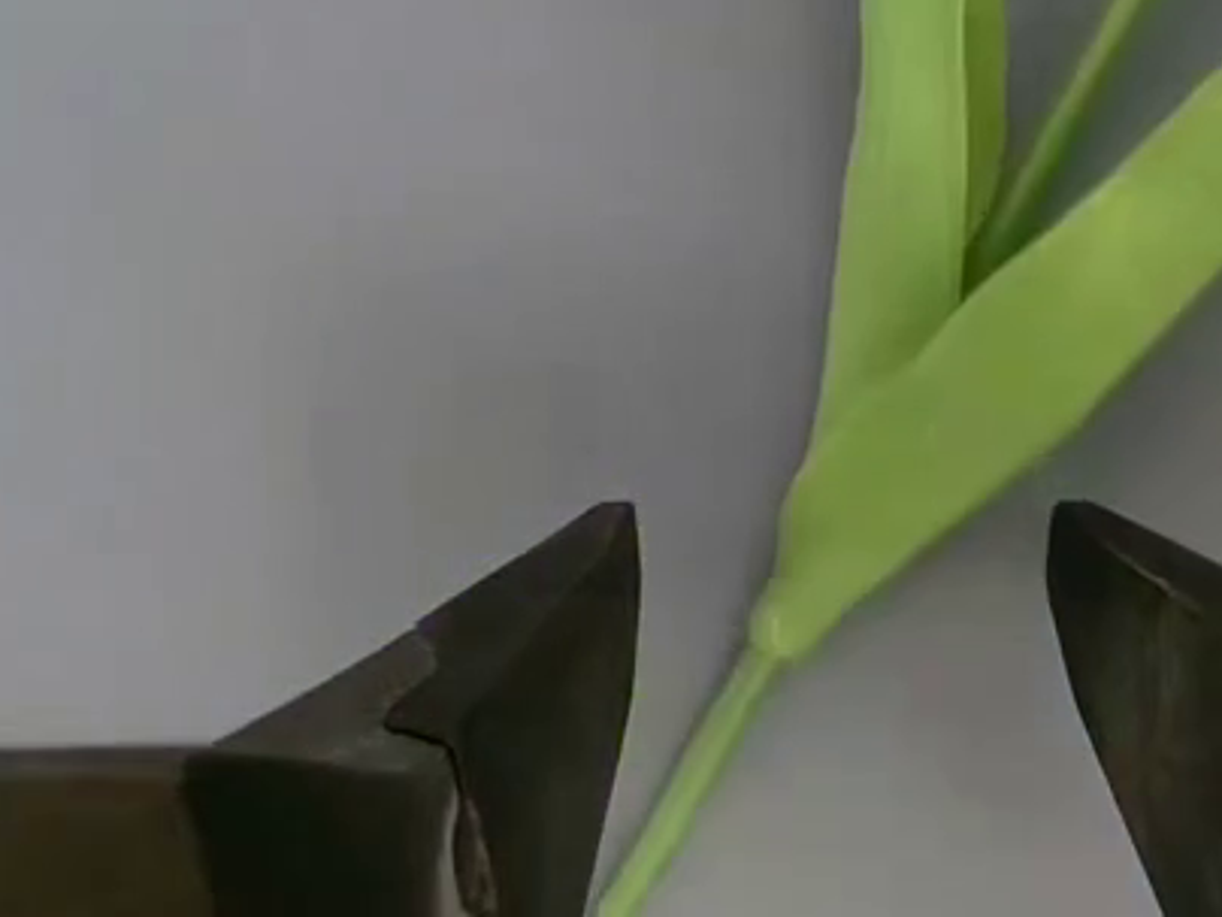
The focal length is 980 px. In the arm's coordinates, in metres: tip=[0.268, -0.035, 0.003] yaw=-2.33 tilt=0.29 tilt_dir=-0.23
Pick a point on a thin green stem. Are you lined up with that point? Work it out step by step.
Thin green stem: at (1029, 201)
Where the gripper would land: (844, 552)
Gap right in the image: about 0.020 m
Gap up in the image: about 0.038 m
Image right, in the arm's axes = (cos(yaw), sin(yaw)) = (cos(-2.33), sin(-2.33)) = (-0.688, -0.725)
Image up, in the arm's axes = (-sin(yaw), cos(yaw)) = (0.725, -0.688)
Move = gap right * image right + gap up * image up = 0.020 * (-0.688, -0.725) + 0.038 * (0.725, -0.688) = (0.014, -0.041) m
Target = tip + move = (0.268, -0.035) + (0.014, -0.041) = (0.282, -0.076) m
Distance to move = sqrt(0.014^2 + (-0.041)^2) = 0.043 m
Lined up (within 0.02 m)? 0.043 >= 0.02, so no
